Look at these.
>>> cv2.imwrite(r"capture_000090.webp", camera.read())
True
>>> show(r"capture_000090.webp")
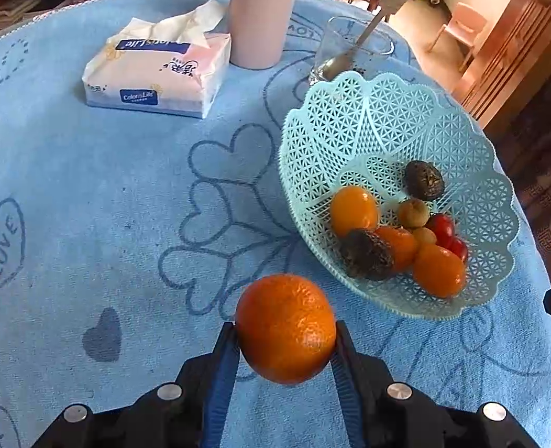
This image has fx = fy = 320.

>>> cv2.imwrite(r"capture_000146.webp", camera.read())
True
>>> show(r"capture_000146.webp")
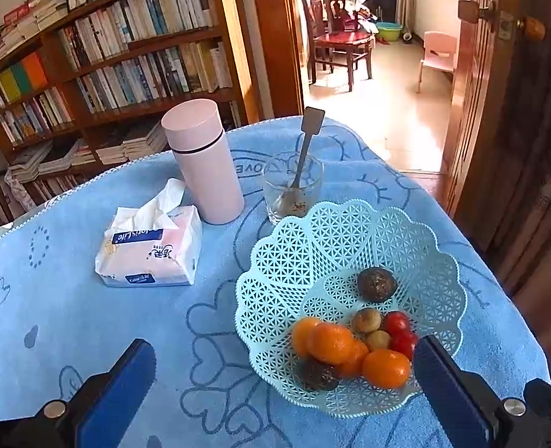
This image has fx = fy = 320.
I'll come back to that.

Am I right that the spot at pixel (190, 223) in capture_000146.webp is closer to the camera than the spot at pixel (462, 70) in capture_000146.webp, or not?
yes
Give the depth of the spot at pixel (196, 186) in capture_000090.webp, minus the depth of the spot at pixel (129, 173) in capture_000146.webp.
-24.5 cm
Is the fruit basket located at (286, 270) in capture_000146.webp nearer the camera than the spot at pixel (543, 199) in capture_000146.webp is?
yes
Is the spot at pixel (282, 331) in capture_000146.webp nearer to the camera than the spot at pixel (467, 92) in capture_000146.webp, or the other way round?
the spot at pixel (282, 331) in capture_000146.webp
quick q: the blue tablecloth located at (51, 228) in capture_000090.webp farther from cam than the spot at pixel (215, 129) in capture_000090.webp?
no
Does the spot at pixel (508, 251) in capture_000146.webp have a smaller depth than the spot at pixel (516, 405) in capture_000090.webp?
no
